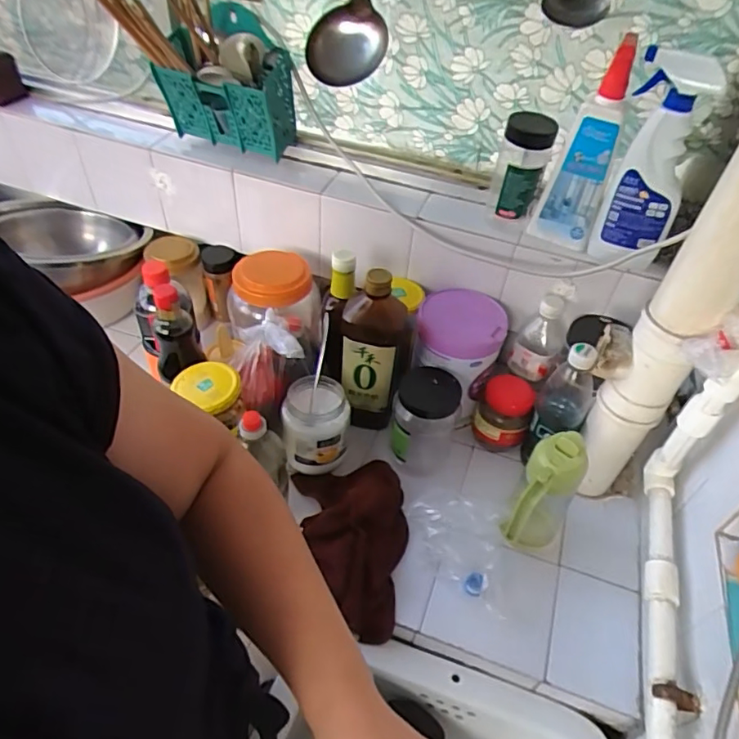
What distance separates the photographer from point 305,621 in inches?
13.58

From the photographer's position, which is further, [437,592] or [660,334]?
[437,592]

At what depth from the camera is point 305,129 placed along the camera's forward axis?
2.718 ft

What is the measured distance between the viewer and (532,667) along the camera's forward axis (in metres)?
0.611

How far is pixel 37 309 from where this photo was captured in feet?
0.858

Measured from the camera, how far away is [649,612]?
1.801 feet

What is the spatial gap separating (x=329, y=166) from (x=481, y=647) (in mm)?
708

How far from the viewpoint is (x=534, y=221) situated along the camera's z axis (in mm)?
759

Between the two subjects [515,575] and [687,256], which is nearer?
[687,256]

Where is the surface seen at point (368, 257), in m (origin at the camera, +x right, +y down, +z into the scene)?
(-0.002, -0.177, 0.857)

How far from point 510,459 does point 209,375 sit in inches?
18.05

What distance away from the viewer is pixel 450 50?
0.680 meters

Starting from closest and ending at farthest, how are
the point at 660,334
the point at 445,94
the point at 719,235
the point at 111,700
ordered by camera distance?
the point at 111,700 → the point at 719,235 → the point at 660,334 → the point at 445,94

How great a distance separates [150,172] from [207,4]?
261 mm

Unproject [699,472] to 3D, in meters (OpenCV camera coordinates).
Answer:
(0.388, 0.122, 0.628)

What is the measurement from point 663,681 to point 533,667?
5.79 inches

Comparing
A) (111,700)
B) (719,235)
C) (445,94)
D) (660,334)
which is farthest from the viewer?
(445,94)

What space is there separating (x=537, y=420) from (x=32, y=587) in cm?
64.5

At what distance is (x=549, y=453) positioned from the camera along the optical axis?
622 mm

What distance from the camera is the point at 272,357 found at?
0.744 meters

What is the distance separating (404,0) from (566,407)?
21.79 inches

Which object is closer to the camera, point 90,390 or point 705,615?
point 90,390

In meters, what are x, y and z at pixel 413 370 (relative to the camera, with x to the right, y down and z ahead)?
(0.061, 0.002, 0.756)
